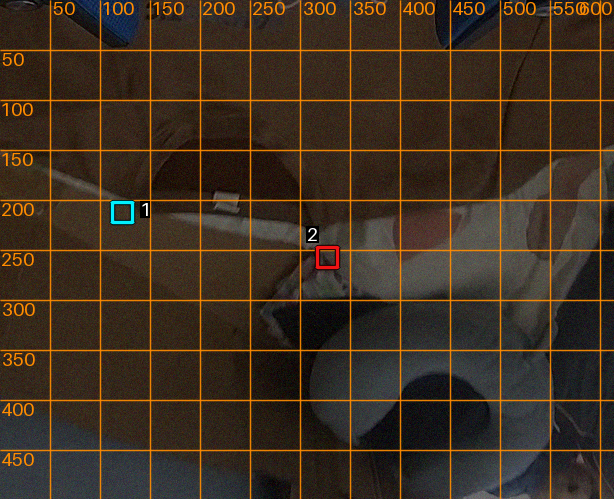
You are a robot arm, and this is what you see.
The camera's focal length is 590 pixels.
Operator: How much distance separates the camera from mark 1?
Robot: 637 mm.
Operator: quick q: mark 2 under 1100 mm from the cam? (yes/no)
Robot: Yes.
